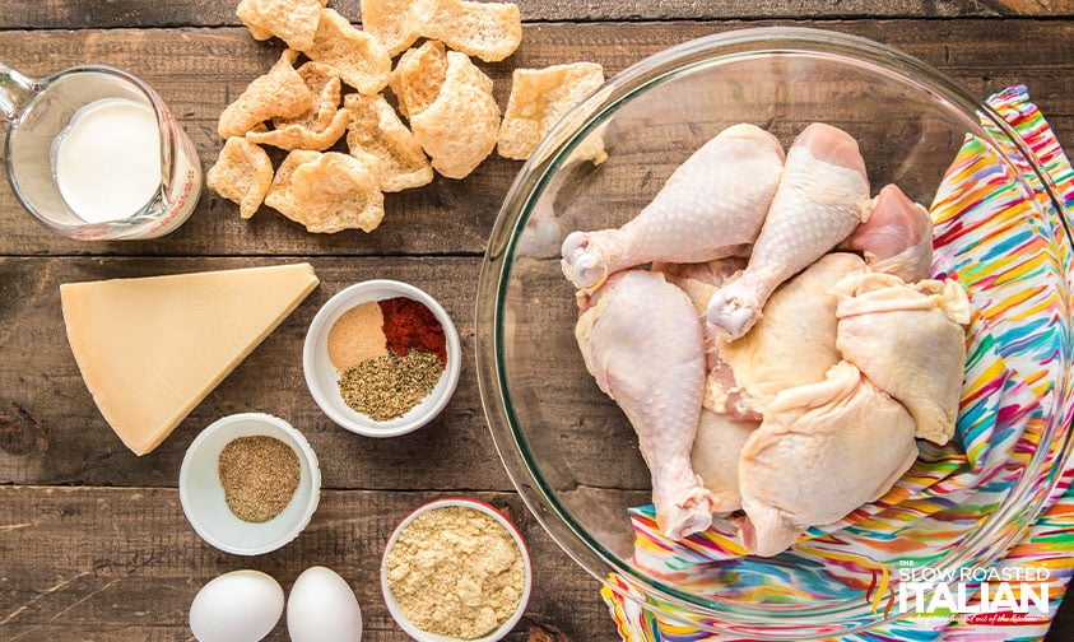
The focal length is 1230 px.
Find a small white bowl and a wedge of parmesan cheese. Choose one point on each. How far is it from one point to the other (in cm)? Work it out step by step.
Small white bowl: pixel (330, 375), depth ≈ 72.2 cm
Wedge of parmesan cheese: pixel (172, 338), depth ≈ 72.7 cm
Difference across the image ≈ 9.7 cm
Depth difference = 72.7 − 72.2 = 0.5 cm
Straight-line distance = √(difference across the image² + depth difference²) = √(9.7² + 0.5²) = 9.7 cm
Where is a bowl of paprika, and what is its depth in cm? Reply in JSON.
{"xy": [381, 358], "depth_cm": 71.6}
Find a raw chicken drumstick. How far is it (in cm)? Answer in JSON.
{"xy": [654, 385], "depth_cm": 61.6}
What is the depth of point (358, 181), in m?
0.704
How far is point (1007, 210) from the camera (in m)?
0.646
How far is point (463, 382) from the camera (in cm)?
72.5
